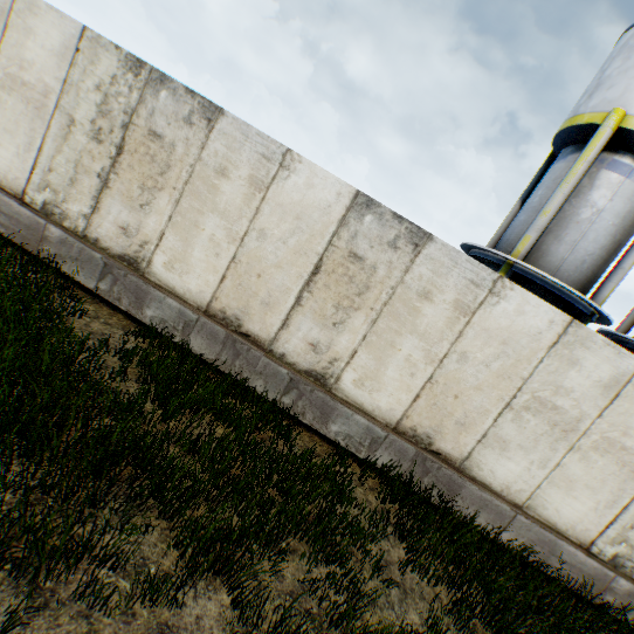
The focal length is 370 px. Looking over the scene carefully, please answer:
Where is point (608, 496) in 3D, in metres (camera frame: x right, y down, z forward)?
(4.57, 2.82, 5.79)

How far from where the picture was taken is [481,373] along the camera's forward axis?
228 inches

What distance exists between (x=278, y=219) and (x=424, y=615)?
548 cm

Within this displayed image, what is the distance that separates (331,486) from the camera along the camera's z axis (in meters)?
4.89

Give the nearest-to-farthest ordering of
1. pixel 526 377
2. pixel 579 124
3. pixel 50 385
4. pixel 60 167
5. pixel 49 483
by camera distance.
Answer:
pixel 49 483
pixel 50 385
pixel 526 377
pixel 60 167
pixel 579 124

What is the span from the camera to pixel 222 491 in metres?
3.93

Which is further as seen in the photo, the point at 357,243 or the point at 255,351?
the point at 255,351

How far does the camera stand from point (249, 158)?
228 inches

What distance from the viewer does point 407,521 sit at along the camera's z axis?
5.05 meters

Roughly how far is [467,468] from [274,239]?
15.9 ft

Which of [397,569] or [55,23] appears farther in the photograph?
[55,23]

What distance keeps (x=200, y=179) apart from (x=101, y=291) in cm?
259

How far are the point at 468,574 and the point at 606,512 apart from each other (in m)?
2.85

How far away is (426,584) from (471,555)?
849mm

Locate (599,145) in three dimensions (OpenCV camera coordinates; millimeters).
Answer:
(7734, -4694, 10322)

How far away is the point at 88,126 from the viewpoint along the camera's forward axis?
6093 mm

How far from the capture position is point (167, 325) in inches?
251

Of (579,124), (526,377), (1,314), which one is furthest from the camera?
(579,124)

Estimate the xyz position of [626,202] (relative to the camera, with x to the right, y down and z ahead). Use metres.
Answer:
(8.74, -3.22, 10.60)

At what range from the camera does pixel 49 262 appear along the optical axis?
6.50 metres

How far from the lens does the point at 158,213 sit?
20.1 feet

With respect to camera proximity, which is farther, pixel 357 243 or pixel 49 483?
pixel 357 243

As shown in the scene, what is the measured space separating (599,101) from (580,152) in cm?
167
